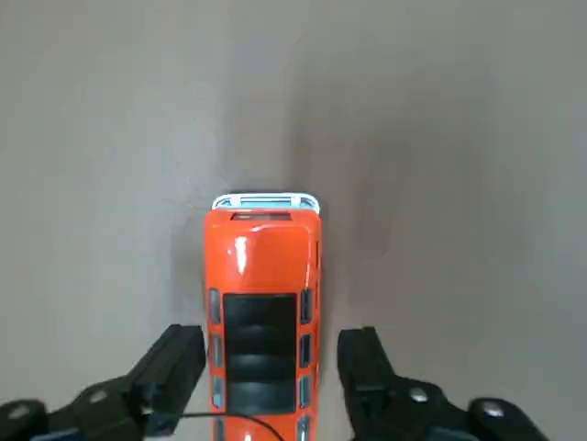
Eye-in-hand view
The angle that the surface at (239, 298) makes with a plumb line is 89 degrees.
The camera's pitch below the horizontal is 82 degrees.
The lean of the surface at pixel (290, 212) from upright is 11 degrees.
